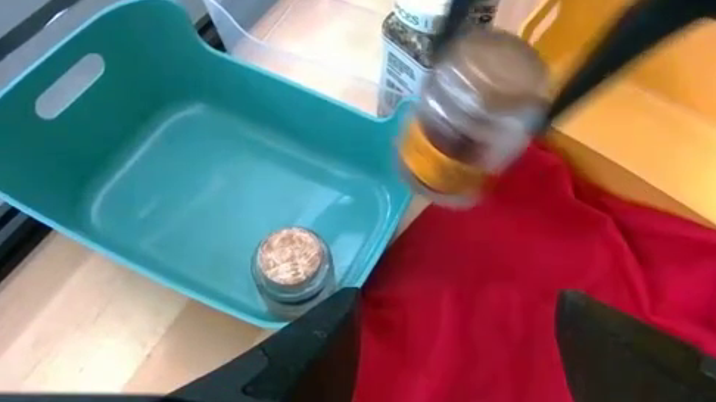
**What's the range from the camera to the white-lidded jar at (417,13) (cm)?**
25.2 centimetres

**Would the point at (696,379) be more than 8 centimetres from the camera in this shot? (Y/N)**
N

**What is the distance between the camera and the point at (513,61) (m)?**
0.155 metres

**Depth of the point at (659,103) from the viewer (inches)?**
14.3 inches

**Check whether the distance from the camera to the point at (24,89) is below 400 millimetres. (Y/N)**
Y

